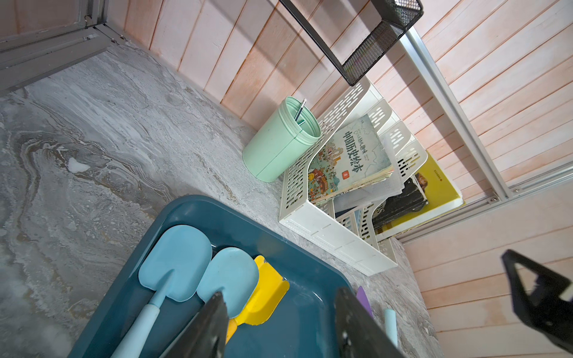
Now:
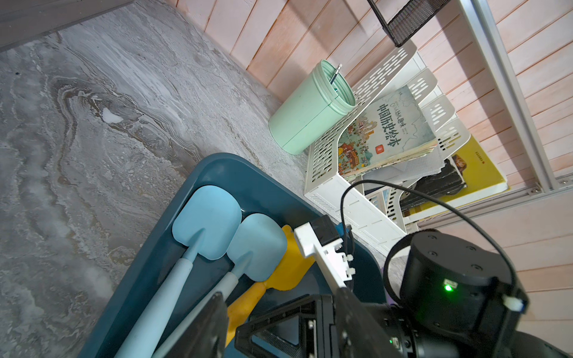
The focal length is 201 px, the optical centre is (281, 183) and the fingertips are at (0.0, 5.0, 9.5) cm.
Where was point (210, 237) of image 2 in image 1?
[179, 278]
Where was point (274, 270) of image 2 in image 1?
[246, 304]
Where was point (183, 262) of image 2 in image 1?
[150, 308]
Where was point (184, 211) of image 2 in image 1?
[152, 254]
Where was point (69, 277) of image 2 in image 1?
[25, 339]
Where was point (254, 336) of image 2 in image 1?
out of view
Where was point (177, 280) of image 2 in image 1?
[142, 328]
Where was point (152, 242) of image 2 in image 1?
[116, 291]
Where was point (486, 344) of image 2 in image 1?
out of view
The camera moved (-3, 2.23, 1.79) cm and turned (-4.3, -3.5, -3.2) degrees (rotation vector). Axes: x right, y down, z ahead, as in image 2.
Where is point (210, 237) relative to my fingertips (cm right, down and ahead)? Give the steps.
In image 1: (179, 278)
Lens distortion: small
Corrected for the turn = (179, 278) rotated by (4.3, 3.5, 3.2) degrees = (192, 253)
Disparity in x = 192 - 210 = -18 px
Pixels from centre = 192 - 281 = -89 px
Depth = (focal length * move right - pixels from centre * move ahead) / disparity = (201 * (-3) - (-89) * 1.79) / (-18) = (-603 - (-159.31)) / (-18) = -443.69 / (-18) = 24.6 cm
Right of the camera ~ -8.8 cm
Down from the camera ~ 6.3 cm
Offset = (right, down, depth) - fingertips = (-8.8, 6.3, 24.6) - (0.0, 5.0, 9.5) = (-8.8, 1.3, 15.1) cm
Would closing now pinch that exact spot? no
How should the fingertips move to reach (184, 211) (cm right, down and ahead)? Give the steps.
In image 1: (152, 254)
Lens distortion: small, but non-square pixels can throw off triangulation
Depth ~ 23.4 cm
Right of the camera ~ -11.3 cm
Down from the camera ~ 3.0 cm
Offset = (right, down, depth) - fingertips = (-11.3, 3.0, 23.4) - (0.0, 5.0, 9.5) = (-11.3, -2.0, 13.9) cm
Would closing now pinch that exact spot? no
